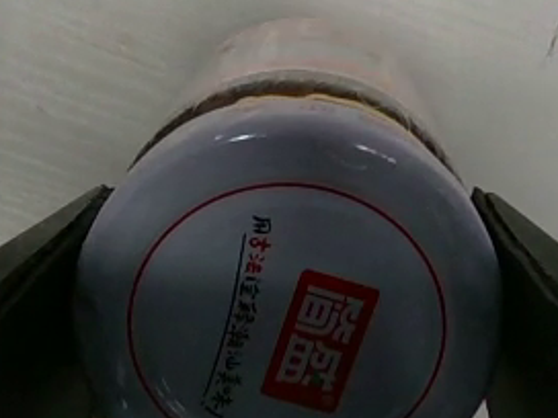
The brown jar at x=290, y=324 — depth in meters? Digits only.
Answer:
0.113
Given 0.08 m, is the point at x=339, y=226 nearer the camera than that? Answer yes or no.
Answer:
no
